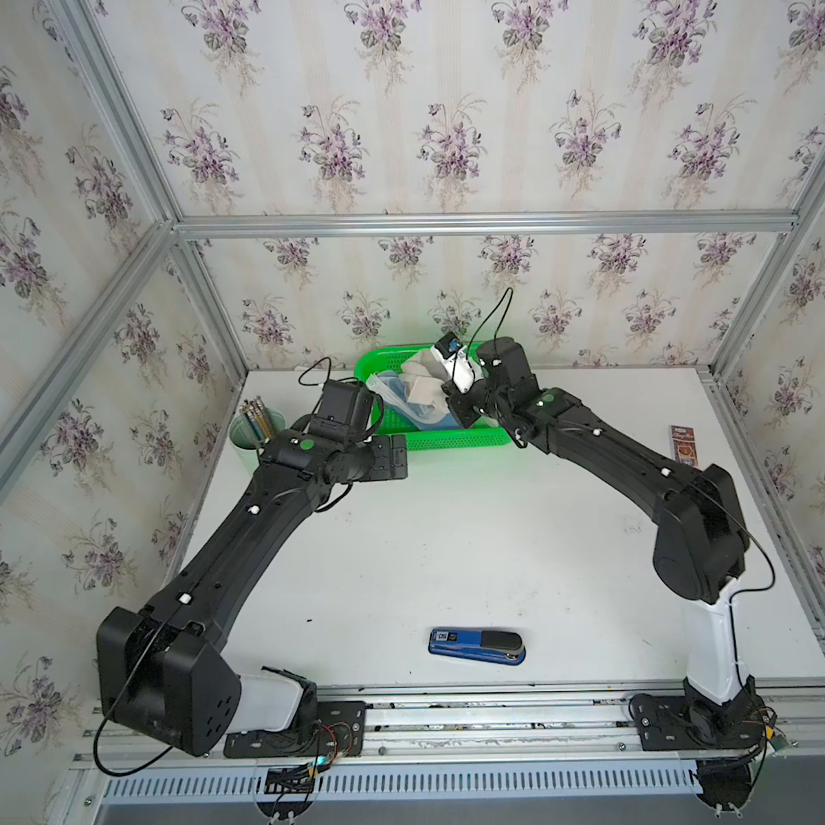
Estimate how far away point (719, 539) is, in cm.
54.6
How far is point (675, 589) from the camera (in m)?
0.565
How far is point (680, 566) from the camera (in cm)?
52.5
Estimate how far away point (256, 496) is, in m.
0.501
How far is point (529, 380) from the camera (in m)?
0.697
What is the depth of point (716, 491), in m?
0.525
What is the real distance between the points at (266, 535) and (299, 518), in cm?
4.9
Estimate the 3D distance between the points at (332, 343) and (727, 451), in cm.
92.6
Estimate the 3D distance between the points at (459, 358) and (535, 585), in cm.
42.6
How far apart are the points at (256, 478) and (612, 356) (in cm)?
96.2
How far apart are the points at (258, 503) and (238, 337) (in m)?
0.810
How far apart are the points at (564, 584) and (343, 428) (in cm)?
51.3
